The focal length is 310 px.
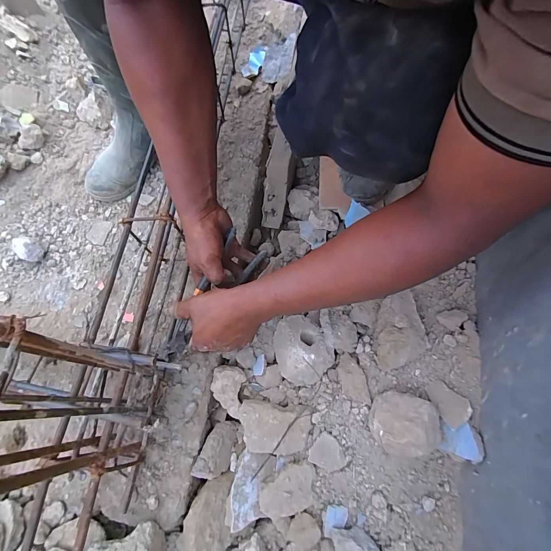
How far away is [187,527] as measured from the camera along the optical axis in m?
0.43

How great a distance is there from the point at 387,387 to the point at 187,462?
0.31 metres

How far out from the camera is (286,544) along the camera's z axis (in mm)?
453

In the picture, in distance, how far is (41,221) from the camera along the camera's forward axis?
2.011 feet

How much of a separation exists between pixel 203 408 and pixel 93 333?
0.663ft

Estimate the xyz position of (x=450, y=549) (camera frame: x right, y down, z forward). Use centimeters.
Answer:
(22.5, 35.2, 39.7)

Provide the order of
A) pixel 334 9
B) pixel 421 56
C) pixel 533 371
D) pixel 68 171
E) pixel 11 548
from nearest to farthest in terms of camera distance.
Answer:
pixel 421 56
pixel 334 9
pixel 533 371
pixel 11 548
pixel 68 171

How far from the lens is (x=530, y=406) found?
0.994ft

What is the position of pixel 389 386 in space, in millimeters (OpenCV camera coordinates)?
(161, 157, 436)

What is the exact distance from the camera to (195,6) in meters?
0.33

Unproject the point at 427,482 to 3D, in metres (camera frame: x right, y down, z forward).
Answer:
(0.207, 0.282, 0.422)

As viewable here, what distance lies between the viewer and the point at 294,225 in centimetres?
65.4

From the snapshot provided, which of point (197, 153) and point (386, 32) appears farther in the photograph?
point (197, 153)

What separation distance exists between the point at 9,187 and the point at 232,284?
0.53 m

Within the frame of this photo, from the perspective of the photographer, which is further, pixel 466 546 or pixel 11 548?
pixel 11 548

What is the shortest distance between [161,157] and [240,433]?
434 mm

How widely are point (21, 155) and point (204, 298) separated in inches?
22.11

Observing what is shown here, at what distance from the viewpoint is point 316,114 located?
252mm

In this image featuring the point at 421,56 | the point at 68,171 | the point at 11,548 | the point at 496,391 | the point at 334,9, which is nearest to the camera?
the point at 421,56

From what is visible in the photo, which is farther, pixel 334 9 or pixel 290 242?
pixel 290 242

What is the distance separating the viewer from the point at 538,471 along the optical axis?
0.28m

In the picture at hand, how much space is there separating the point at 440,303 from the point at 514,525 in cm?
25.2

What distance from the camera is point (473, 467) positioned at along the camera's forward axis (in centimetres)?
38.8
